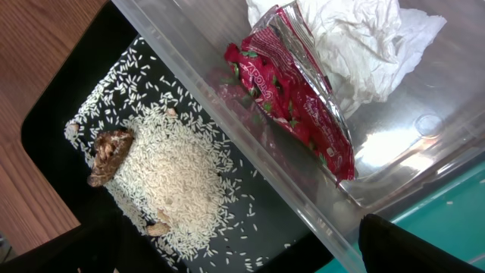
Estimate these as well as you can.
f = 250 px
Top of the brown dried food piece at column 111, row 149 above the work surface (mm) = 26
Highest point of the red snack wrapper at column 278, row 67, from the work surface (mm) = 55
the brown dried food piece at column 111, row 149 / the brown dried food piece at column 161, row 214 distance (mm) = 82
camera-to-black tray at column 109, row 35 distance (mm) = 225
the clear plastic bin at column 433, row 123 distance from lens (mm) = 185
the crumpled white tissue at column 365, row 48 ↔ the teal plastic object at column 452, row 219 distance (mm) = 148
